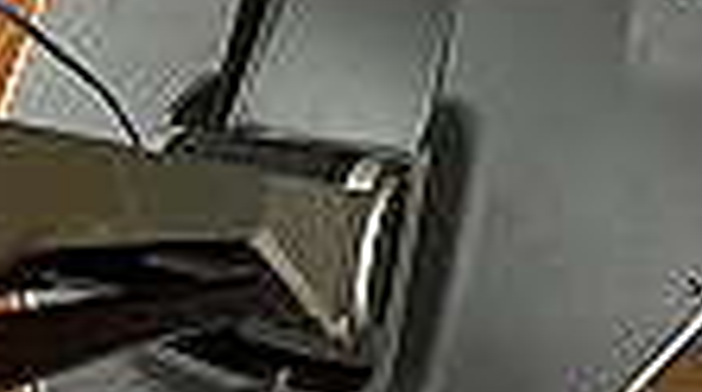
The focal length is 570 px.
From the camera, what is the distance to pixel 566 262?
377mm

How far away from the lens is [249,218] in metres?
0.263

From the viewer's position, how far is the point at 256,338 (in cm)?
46.4

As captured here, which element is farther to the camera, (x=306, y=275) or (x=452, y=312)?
(x=452, y=312)

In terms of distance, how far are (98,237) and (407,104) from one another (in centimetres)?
30.7

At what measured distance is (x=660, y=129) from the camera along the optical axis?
37.1 centimetres

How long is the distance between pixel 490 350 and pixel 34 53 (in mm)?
492

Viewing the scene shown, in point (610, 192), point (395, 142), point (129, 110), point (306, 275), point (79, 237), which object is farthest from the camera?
point (129, 110)

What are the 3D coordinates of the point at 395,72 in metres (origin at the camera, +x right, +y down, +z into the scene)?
(0.037, -0.102, 0.464)

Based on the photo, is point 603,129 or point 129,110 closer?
point 603,129

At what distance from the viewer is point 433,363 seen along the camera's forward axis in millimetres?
388

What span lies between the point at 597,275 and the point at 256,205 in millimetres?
235

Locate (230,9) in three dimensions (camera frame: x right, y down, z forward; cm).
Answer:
(-10.3, -16.2, 49.0)

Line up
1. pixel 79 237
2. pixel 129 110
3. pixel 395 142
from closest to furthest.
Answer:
pixel 79 237
pixel 395 142
pixel 129 110

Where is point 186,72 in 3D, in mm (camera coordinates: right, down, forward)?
(-140, -106, 494)

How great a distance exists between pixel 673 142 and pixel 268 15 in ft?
1.150

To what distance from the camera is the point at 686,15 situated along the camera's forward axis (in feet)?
1.225

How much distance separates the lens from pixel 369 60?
0.475m

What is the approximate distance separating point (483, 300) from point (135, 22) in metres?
0.389

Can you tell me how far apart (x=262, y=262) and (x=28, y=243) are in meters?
0.142

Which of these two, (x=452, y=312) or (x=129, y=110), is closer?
(x=452, y=312)

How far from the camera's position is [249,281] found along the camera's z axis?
29.2cm

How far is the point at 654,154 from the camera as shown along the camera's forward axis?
0.371 metres
